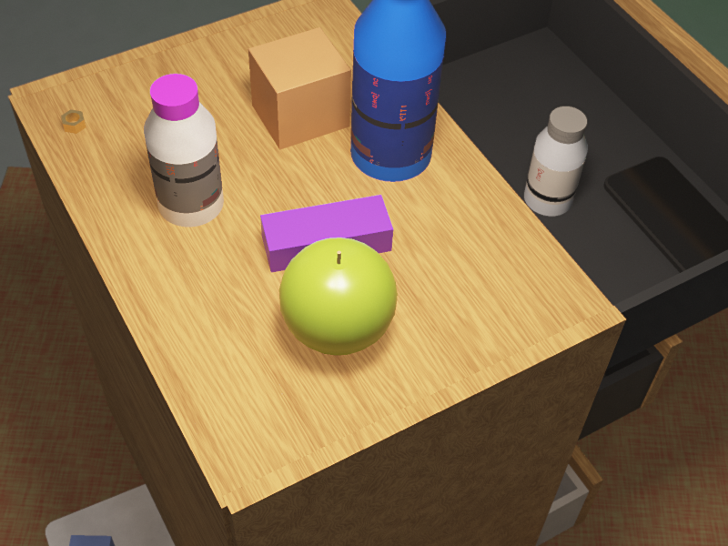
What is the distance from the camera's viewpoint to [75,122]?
788 mm

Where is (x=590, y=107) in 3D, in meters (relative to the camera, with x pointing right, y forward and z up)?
(0.214, 0.990, 0.156)

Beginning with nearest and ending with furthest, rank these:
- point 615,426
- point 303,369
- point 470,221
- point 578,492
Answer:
point 303,369 → point 470,221 → point 578,492 → point 615,426

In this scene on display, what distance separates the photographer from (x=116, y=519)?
110.9cm

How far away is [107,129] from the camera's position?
796 mm

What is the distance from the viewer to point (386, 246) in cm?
72.6

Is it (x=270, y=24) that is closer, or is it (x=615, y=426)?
(x=270, y=24)

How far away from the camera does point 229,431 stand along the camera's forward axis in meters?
0.642

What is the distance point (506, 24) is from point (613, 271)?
295mm

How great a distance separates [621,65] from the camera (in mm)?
978

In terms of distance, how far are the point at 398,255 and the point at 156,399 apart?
0.192 m

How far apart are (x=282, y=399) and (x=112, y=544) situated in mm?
494

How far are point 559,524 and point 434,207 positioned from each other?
464mm

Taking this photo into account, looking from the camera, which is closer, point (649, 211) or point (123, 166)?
point (123, 166)

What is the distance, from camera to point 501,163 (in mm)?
942

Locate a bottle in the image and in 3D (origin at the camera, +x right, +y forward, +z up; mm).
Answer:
[183, 153], at (-118, 681, 78)

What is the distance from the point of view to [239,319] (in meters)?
0.693

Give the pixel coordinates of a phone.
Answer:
(670, 212)

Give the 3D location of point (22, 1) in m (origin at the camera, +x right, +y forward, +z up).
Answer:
(-0.990, 3.031, 0.787)
